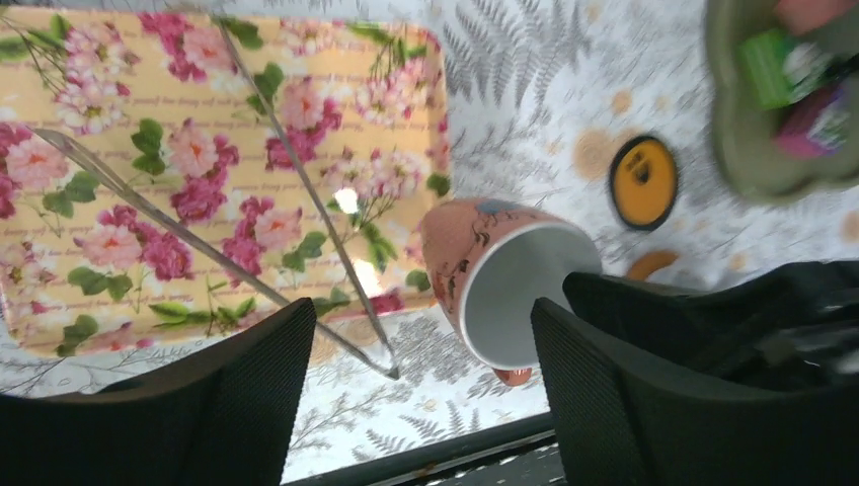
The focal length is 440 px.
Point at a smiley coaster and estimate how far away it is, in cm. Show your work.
Pixel: (642, 176)
Edge pixels: (643, 136), (643, 230)
Size in pixels = 230 - 136 = 94 px
Real size: about 8.8 cm
Distance from the camera = focal length * real size / size in pixels = 440 * 8.8 / 94 = 41.2 cm
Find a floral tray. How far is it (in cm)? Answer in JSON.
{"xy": [130, 81], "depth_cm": 28.1}
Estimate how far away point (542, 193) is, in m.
0.382
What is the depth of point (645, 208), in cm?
41.4
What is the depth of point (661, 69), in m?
0.401
